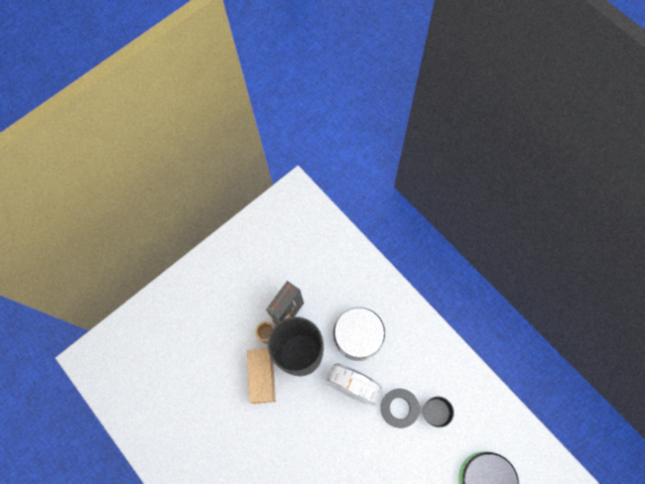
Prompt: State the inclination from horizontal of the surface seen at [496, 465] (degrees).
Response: 0

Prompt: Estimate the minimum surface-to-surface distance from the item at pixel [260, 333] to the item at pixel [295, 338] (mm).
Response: 11

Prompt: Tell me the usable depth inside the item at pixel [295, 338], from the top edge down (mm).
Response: 120

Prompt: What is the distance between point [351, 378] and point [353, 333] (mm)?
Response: 90

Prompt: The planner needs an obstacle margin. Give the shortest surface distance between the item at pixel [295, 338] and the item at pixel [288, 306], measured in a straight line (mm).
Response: 8

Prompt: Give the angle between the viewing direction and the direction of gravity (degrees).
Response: 18

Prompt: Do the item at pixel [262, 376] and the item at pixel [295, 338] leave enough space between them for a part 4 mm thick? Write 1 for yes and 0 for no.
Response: 1

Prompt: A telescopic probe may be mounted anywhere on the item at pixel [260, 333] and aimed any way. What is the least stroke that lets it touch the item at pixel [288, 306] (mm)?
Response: 6

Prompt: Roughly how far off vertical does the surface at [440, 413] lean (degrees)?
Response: 90

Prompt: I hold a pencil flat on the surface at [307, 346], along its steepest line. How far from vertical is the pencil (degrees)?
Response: 90

